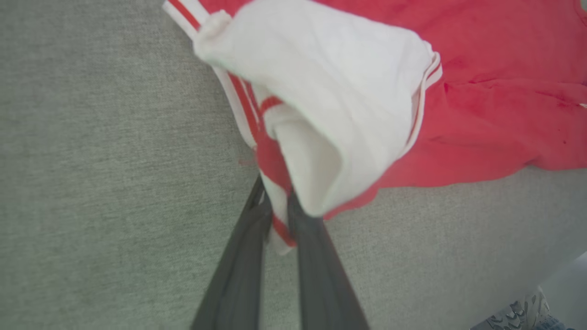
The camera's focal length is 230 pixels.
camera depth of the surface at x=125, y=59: 11.9 centimeters
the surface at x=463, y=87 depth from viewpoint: 17.3 centimeters
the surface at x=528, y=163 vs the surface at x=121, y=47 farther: the surface at x=528, y=163
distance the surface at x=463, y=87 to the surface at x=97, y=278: 26.9 centimeters
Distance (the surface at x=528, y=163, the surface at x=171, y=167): 28.4 centimeters
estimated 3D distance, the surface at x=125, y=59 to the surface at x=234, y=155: 7.8 centimeters
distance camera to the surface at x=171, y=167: 12.1 centimeters
